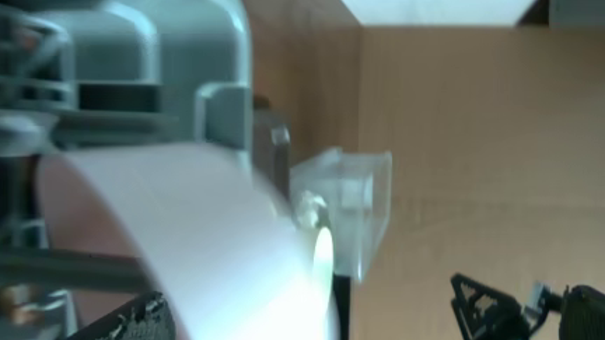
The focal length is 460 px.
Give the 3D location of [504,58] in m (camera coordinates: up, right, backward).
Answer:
(0.259, 0.468, -0.993)

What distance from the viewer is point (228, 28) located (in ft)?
0.655

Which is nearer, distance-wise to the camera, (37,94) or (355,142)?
(37,94)

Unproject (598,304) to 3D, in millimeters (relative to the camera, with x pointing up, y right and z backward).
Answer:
(-26, 58, -83)

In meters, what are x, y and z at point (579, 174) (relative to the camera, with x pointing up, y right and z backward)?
(-0.011, 0.635, -0.970)

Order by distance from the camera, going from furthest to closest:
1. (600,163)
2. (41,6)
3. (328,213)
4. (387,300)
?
(387,300) > (600,163) > (328,213) > (41,6)

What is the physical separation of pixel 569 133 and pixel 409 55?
0.412 meters

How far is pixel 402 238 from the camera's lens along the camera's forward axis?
1.109 metres

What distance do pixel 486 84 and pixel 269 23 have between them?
2.238ft

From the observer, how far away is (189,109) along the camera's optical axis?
211mm

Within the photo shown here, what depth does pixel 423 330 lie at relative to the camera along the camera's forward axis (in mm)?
1118

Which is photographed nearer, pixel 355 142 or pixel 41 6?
pixel 41 6

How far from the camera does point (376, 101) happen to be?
109.1 cm

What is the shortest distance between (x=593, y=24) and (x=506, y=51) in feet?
0.657

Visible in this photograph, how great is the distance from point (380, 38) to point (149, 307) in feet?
3.479

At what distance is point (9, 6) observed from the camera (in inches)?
7.89

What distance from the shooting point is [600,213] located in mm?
967

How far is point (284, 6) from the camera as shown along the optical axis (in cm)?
55.6

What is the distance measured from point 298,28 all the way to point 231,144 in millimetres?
445

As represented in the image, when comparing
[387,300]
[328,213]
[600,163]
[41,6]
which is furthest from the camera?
[387,300]

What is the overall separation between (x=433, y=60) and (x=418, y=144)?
20.3 centimetres

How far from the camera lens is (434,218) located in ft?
3.542
